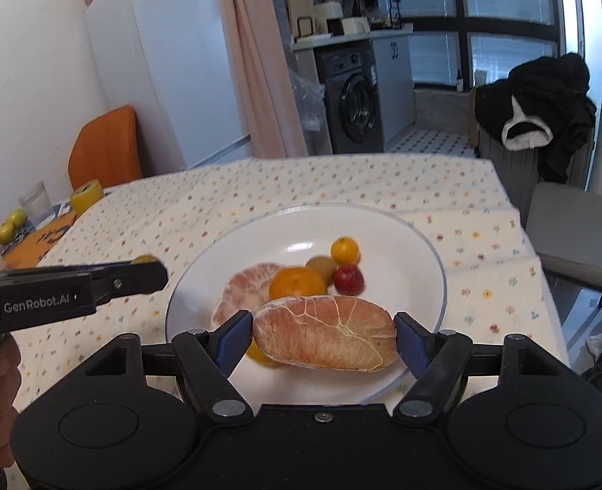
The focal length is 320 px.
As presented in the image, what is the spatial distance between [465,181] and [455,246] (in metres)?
0.140

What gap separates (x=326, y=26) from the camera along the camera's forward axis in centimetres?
167.5

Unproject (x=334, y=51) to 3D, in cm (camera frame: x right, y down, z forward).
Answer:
(16.6, -103.5, 147.8)

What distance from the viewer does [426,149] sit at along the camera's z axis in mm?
2150

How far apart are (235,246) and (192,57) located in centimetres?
97.8

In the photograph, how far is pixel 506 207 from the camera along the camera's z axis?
294mm

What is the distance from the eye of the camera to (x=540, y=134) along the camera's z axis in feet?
2.423

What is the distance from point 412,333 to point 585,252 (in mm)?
817

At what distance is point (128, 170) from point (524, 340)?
121.2cm

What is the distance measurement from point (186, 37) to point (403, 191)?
990 millimetres

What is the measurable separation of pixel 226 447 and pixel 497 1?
277.0 centimetres

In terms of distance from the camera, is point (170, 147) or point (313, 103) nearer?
point (170, 147)

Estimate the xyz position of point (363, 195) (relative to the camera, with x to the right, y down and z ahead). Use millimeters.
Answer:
(74, -59, 374)

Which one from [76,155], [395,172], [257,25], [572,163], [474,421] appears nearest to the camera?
[474,421]

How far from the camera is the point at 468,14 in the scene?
172.2cm

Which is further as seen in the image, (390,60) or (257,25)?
(390,60)

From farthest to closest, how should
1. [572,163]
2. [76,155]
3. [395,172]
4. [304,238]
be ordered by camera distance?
[76,155], [572,163], [395,172], [304,238]

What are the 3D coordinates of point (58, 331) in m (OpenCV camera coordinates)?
(-0.289, 0.101, 0.285)

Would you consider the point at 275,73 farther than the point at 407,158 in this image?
Yes

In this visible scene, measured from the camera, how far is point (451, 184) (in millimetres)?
356

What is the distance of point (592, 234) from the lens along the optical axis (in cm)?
59.6

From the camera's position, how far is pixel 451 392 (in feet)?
0.195

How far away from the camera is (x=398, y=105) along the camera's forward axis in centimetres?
220.2
